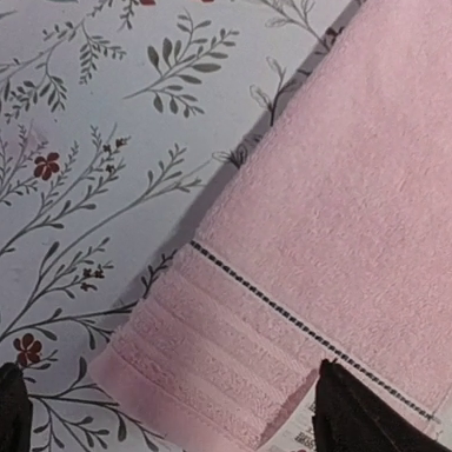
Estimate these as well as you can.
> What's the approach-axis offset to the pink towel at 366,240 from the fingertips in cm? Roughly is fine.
Roughly 8 cm.
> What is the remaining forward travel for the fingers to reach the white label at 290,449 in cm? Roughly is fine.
Roughly 2 cm.
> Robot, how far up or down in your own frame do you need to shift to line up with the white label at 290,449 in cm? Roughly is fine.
Down 8 cm.
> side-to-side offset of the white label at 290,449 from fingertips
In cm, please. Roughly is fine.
Right 5 cm.
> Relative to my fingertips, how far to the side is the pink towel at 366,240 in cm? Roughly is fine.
Right 9 cm.
